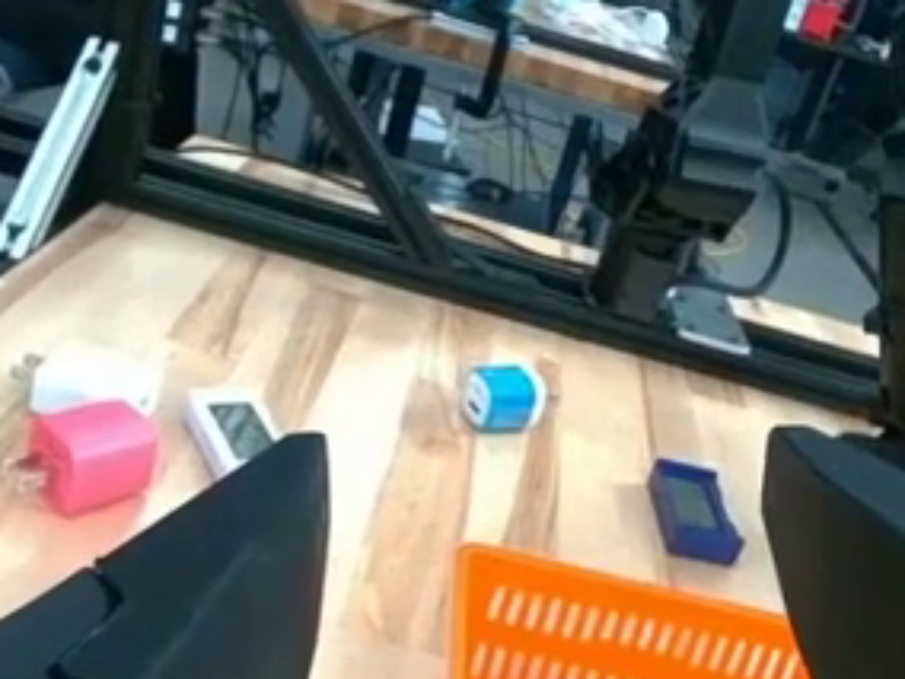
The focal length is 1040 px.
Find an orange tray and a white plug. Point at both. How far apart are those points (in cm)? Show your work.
Orange tray: at (581, 642), depth ≈ 38.0 cm
White plug: at (84, 377), depth ≈ 46.0 cm
Gap in the image plane ≈ 23.1 cm
Depth gap = 46.0 − 38.0 = 8.0 cm
Total distance = √(gap in the image plane² + depth gap²) = √(23.1² + 8.0²) = 24.4 cm
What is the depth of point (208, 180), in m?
0.727
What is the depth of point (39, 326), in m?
0.530
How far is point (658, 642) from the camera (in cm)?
38.0
